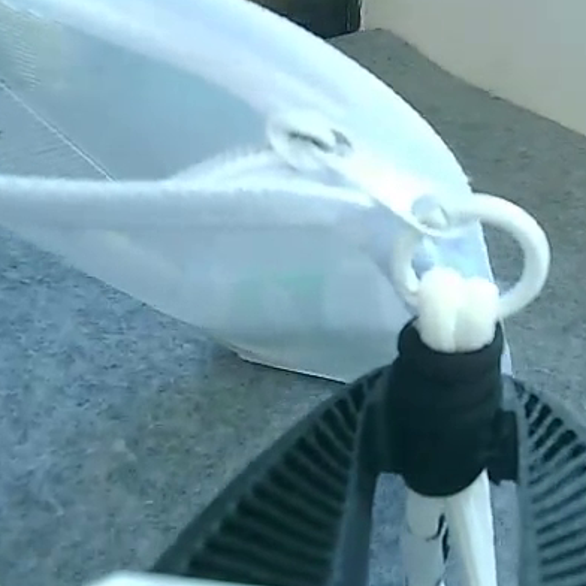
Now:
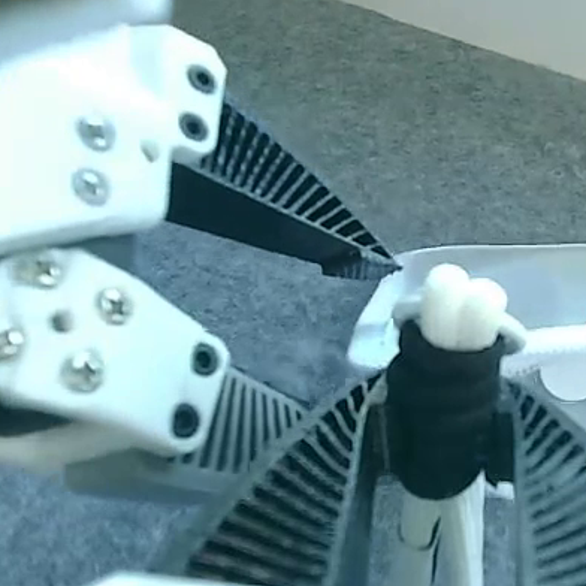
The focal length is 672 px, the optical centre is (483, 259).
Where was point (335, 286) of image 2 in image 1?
out of view
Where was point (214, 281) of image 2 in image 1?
hidden
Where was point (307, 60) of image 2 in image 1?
[585, 208]
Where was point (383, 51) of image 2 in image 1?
out of view
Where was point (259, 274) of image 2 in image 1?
hidden
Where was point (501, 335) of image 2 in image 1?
moved
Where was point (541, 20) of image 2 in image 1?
out of view
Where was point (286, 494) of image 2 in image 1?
on the gripper
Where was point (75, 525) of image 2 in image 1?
out of view
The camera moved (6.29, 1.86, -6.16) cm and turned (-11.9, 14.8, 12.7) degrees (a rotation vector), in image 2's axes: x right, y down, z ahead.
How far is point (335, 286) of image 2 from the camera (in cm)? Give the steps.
Same point in image 1: out of view, so can't triangulate
Depth ~ 33.1 cm
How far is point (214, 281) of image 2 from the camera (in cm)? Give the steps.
Same point in image 1: hidden, so can't triangulate
Depth ~ 32.5 cm
